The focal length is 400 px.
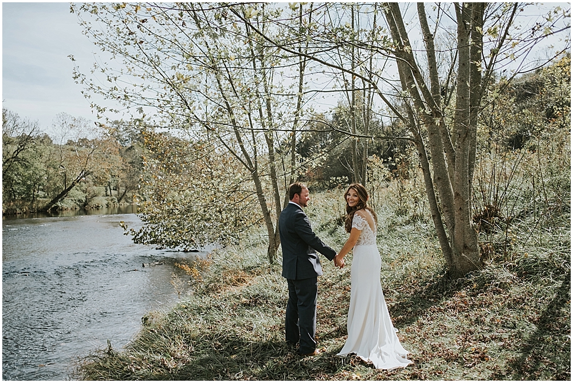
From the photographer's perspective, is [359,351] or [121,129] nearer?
[359,351]

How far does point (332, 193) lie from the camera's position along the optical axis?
13.8 m

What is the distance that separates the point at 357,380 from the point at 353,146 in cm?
732

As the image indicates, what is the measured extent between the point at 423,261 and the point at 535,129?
426cm

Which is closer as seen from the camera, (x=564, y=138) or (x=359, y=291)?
(x=359, y=291)

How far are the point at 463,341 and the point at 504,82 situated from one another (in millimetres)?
3141

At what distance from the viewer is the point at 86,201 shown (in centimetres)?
2950

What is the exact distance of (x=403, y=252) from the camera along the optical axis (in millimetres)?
7574

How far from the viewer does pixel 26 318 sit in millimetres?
8297

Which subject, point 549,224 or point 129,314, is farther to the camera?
point 129,314

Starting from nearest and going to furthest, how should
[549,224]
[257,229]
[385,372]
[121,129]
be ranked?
[385,372], [549,224], [121,129], [257,229]

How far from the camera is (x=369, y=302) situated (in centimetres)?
453

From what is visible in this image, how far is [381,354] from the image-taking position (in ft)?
13.9

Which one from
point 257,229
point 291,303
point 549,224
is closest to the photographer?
point 291,303

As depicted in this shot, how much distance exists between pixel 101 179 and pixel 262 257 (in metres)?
23.8

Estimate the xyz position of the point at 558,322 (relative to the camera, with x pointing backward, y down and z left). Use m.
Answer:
(-4.43, 1.46, -3.03)

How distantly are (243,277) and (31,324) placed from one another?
4.28 metres

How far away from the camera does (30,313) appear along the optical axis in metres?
8.62

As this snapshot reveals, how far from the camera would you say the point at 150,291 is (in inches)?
373

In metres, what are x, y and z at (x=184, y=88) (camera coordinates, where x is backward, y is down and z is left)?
(-6.36, -1.65, 1.64)

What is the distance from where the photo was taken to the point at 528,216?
6891 mm

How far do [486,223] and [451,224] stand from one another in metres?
1.38

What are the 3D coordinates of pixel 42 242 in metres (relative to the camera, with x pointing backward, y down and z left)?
(-16.42, 2.11, 10.10)
